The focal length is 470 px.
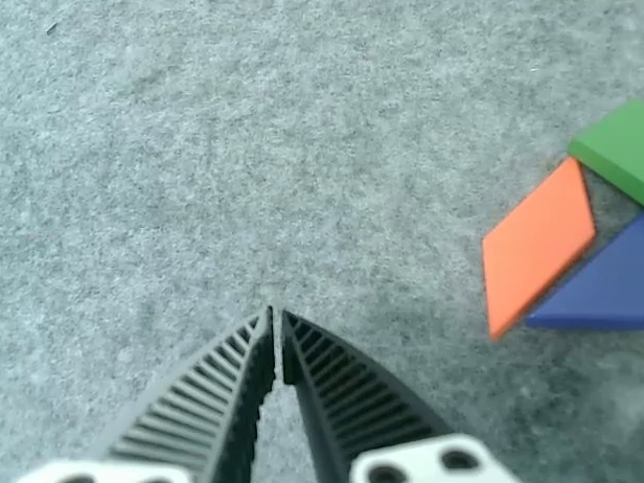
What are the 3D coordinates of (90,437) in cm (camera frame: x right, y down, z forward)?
(-8.7, 7.4, 17.8)

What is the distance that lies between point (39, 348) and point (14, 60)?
18.0 cm

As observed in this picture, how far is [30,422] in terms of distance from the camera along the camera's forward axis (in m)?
0.188

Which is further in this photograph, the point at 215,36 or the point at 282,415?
the point at 215,36

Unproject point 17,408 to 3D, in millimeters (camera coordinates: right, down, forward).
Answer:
(-124, 68, 192)

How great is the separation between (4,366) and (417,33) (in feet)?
0.765

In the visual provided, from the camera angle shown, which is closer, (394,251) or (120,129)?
(394,251)

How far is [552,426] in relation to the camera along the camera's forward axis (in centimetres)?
15.1

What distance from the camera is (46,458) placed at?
0.179 m

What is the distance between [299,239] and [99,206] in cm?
10.1

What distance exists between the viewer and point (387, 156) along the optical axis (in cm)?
19.7

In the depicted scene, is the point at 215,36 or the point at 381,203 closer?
the point at 381,203

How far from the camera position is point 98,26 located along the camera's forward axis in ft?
0.891

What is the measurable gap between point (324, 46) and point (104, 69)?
0.404ft

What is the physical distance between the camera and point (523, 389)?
0.157 m

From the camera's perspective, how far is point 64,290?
0.209 metres

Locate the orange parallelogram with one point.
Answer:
(538, 244)

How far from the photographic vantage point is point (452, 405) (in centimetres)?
15.9
